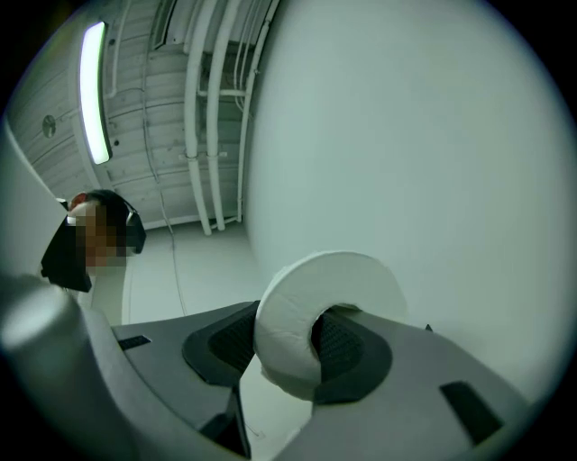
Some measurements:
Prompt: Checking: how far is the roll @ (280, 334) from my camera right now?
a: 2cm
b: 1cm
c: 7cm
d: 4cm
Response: c: 7cm

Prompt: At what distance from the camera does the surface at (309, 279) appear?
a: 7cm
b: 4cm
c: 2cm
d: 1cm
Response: a: 7cm

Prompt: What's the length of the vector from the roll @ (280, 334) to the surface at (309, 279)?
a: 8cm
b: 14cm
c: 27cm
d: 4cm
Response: d: 4cm

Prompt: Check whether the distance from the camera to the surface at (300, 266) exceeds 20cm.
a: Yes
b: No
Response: b: No

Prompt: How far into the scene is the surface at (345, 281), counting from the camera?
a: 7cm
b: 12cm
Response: a: 7cm

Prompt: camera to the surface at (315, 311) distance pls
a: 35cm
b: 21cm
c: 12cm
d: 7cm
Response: d: 7cm

